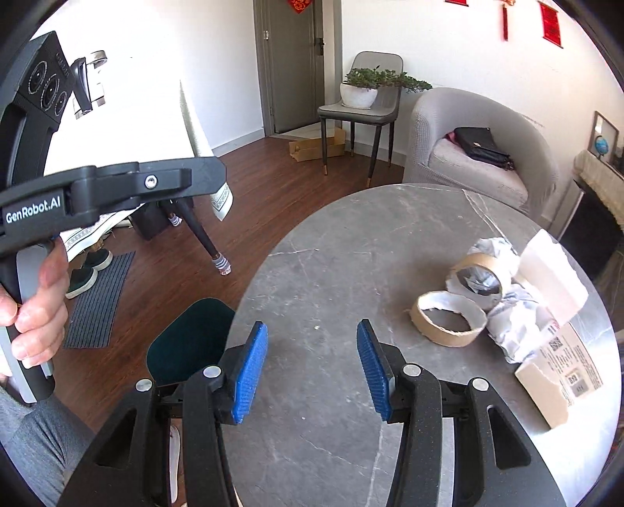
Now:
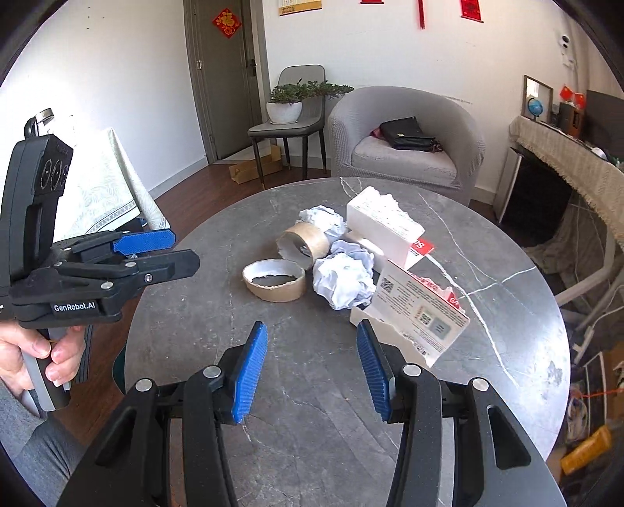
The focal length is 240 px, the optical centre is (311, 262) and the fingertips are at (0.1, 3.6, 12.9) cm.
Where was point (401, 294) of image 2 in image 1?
[564, 355]
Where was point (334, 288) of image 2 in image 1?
[520, 343]
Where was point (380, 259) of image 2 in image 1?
[542, 308]
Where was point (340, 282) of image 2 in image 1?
[526, 337]
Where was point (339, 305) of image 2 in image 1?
[517, 359]
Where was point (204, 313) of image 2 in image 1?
[358, 353]
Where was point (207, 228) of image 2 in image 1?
[329, 221]
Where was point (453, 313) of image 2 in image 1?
[595, 378]
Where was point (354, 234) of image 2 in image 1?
[519, 276]
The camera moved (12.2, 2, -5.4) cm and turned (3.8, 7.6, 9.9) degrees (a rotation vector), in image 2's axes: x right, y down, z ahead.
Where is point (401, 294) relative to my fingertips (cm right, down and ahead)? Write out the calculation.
Match in image 1: (564, 355)
Lens distortion: too large to triangulate
Depth ≈ 16.5 cm
Right of the camera ≈ 6.6 cm
Down from the camera ≈ 2.3 cm
From the fingertips = (right, down, depth) - fingertips = (6.6, 2.3, 16.5) - (0.1, 3.6, 12.9) = (6.5, -1.3, 3.6) cm
Between the fingers? no
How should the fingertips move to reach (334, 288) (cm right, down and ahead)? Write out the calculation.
Match in image 1: (520, 343)
Lens distortion: too large to triangulate
Depth ≈ 18.1 cm
Right of the camera = (x - centre x) * depth / focal length = (334 - 311) * 18.1 / 240 = 1.7 cm
Down from the camera = (y - centre y) * depth / focal length = (288 - 262) * 18.1 / 240 = 2.0 cm
From the fingertips = (right, down, depth) - fingertips = (1.7, 2.0, 18.1) - (0.1, 3.6, 12.9) = (1.6, -1.6, 5.2) cm
Between the fingers? no
